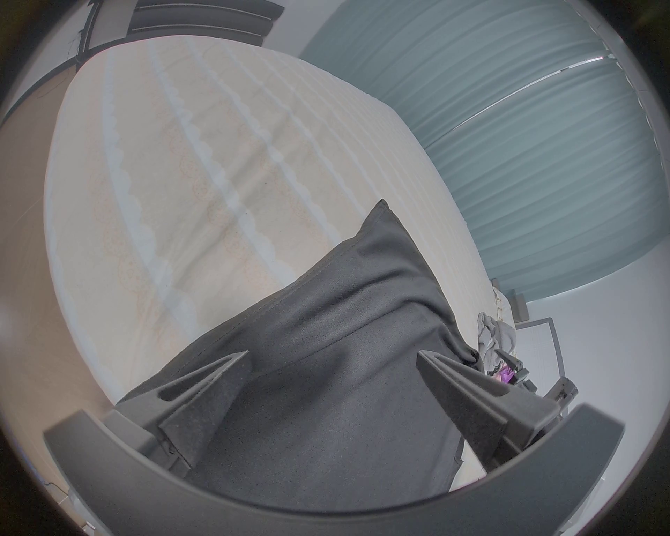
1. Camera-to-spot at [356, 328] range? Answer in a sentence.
Relative to the camera, the spot at [356, 328] sits at a depth of 6.5 in.
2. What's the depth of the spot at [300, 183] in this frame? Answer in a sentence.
Looking through the camera, the spot at [300, 183] is about 7.4 in away.
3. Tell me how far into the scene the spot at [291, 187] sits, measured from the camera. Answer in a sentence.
Seen from the camera, the spot at [291, 187] lies at a depth of 7.0 in.
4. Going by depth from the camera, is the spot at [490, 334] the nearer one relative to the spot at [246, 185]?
Nope.
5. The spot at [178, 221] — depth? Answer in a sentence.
From the viewpoint of this photo, the spot at [178, 221] is 4.1 in away.
